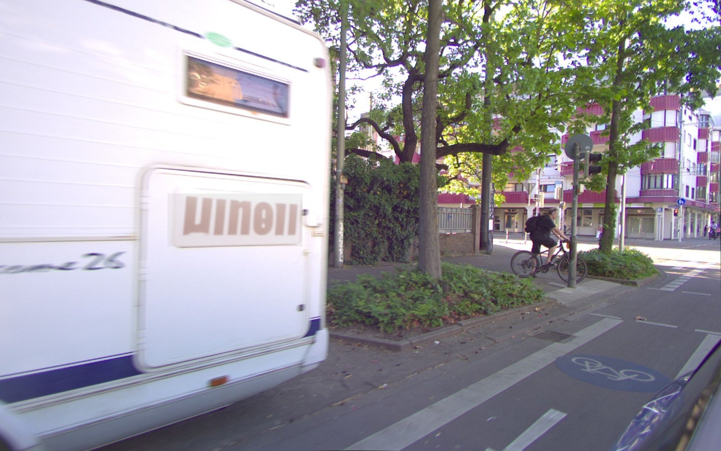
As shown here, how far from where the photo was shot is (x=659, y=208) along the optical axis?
112ft

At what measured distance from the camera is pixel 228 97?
232 cm

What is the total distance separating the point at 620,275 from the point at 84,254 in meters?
11.7

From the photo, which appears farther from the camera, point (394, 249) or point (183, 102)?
point (394, 249)

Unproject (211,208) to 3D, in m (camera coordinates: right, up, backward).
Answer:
(-0.88, 0.08, -2.28)

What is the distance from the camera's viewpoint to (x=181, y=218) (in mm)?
2154

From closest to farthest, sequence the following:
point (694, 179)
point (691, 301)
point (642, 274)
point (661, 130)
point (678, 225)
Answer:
point (691, 301) → point (642, 274) → point (661, 130) → point (678, 225) → point (694, 179)

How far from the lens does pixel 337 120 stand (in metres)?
2.80

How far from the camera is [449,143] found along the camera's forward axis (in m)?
14.7

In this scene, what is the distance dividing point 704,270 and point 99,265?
52.8ft

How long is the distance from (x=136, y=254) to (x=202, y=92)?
958 mm

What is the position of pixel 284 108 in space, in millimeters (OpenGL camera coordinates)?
(-497, 750, -2584)

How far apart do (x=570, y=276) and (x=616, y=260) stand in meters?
2.58

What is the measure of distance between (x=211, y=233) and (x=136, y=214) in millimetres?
409

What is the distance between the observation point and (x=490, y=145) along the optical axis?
46.3ft

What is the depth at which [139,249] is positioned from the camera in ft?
6.63

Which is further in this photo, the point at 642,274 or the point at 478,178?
the point at 478,178

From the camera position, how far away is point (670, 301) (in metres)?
7.30

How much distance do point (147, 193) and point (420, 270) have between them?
15.5 ft

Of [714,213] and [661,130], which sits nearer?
[661,130]

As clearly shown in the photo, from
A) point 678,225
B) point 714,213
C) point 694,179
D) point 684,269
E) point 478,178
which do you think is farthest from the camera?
point 714,213

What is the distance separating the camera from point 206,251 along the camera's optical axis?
2226mm

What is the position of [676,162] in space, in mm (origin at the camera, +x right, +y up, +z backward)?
(28738, 5037, -33416)
